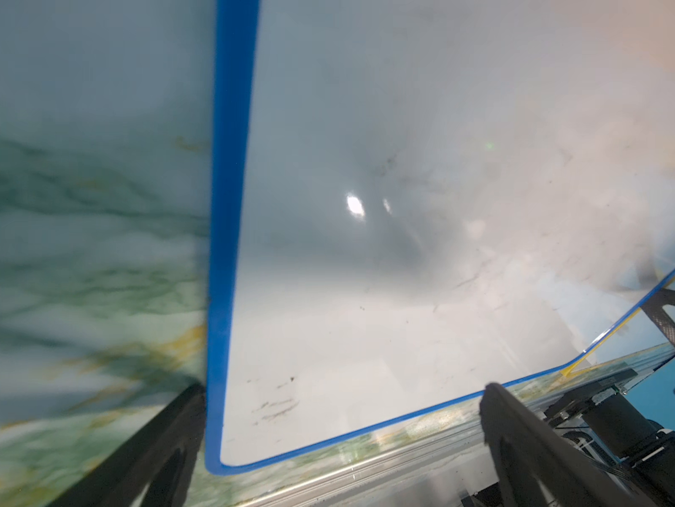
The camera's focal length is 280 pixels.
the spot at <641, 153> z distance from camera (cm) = 9.7
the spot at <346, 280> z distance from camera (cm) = 9.0
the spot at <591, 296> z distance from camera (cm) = 16.9
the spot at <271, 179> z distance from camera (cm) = 6.1
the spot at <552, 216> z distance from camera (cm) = 10.3
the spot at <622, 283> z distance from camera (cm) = 17.5
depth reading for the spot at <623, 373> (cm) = 42.9
